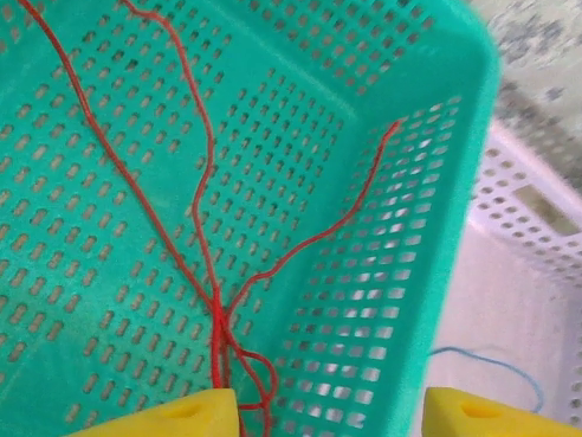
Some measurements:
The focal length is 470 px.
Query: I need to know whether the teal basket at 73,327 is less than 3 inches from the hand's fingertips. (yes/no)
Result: no
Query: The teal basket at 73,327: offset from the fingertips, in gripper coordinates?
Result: left: 5.0 inches, down: 2.7 inches, forward: 4.7 inches
